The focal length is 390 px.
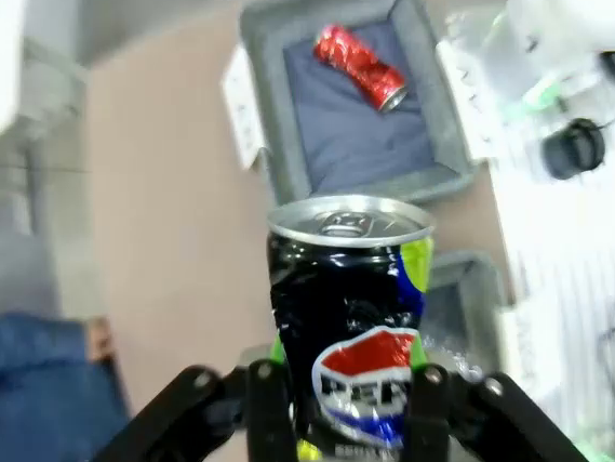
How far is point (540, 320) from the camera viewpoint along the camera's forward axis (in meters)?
0.38

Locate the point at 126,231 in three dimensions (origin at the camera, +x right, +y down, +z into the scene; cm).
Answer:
(-28.2, 0.0, 56.9)

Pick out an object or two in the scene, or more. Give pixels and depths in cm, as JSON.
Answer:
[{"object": "dark can", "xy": [349, 329], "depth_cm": 10.5}]

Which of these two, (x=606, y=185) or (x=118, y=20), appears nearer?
(x=606, y=185)

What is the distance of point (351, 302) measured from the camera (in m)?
0.10

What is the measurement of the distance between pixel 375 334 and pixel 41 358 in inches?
26.48

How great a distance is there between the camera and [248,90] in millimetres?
419

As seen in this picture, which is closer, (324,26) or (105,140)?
(324,26)

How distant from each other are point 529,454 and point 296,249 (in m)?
0.08

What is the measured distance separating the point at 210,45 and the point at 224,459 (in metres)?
0.63

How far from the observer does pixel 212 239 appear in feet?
1.75

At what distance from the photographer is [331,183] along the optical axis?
49.0 cm

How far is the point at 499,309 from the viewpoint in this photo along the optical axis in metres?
0.37

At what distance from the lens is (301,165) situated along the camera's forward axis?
1.638 ft

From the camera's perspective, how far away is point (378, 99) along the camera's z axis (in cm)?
44.0

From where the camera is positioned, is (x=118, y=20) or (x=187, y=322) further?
(x=118, y=20)

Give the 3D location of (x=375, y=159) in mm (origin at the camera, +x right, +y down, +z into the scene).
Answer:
(85, -89, 479)

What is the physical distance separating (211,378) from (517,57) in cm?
57.1
